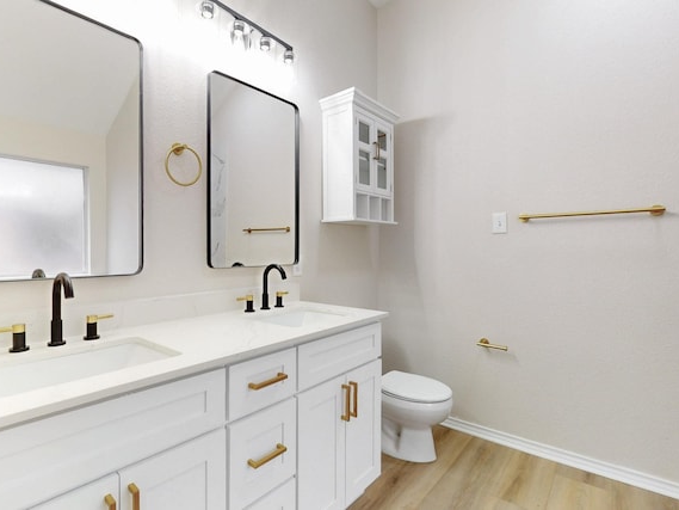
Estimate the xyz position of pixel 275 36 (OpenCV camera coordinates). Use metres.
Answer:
(-0.32, -1.10, 1.84)

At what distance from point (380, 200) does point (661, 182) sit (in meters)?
1.36

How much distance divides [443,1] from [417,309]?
6.46 ft

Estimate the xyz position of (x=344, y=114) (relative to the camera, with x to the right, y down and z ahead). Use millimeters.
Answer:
(28, -781, 2021)

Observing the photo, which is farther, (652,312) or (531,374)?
(531,374)

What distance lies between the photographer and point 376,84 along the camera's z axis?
259 centimetres

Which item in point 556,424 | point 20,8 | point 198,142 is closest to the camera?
point 20,8

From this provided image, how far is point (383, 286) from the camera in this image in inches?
102

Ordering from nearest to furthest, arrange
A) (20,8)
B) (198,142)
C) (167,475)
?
(167,475) → (20,8) → (198,142)

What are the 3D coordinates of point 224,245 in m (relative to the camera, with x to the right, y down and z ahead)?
(-0.51, -0.04, 1.63)

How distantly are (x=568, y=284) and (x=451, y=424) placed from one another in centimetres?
109

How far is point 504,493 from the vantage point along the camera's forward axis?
1.64 m

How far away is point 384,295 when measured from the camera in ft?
8.44

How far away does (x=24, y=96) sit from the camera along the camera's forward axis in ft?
3.67

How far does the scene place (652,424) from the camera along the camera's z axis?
5.48ft

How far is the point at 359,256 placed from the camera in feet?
7.92

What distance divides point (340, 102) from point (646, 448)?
2.29m

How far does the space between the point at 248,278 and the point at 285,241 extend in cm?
29

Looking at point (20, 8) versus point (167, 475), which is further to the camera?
point (20, 8)

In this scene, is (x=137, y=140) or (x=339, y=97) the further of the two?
(x=339, y=97)

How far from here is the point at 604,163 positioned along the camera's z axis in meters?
1.76

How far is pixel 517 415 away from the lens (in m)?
2.04

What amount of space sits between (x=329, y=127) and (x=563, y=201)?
1.32 m
